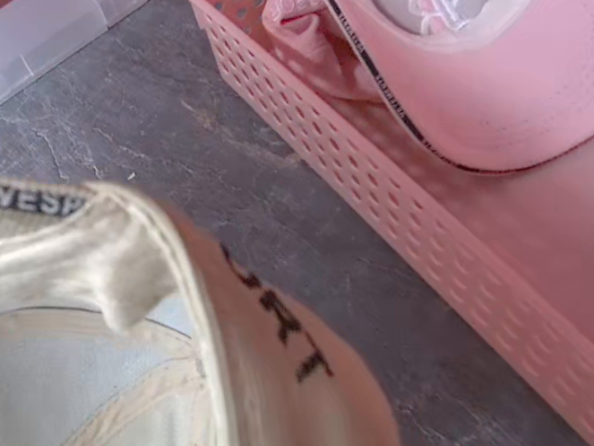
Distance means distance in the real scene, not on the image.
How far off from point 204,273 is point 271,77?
0.927ft

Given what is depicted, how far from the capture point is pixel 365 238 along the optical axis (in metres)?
0.37

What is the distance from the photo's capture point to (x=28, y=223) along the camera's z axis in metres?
0.08

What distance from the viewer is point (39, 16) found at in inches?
18.35

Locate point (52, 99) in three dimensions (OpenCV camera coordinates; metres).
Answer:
(-0.198, -0.094, 0.456)

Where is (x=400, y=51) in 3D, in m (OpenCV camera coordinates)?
(0.056, -0.094, 0.378)

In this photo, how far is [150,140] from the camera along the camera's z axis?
1.393 ft

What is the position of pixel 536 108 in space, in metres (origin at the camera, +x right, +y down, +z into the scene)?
(0.130, -0.061, 0.383)

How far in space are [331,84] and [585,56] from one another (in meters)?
0.14

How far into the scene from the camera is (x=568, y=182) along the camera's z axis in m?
0.37

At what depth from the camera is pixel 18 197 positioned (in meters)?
0.08

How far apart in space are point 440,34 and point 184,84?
17.7 centimetres

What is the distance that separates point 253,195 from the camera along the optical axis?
1.290ft

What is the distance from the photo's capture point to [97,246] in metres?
0.08

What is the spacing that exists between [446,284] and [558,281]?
61mm

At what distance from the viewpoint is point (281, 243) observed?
0.38 metres

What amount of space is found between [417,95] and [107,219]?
30.5 centimetres
